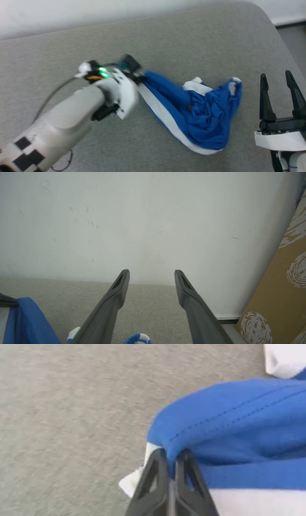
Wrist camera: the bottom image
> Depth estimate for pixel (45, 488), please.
0.185 metres
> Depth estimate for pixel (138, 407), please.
0.195 metres
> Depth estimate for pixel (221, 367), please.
0.195 metres
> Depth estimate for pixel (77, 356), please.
0.224 metres
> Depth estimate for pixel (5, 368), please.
0.235 metres
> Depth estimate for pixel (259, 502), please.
0.107 metres
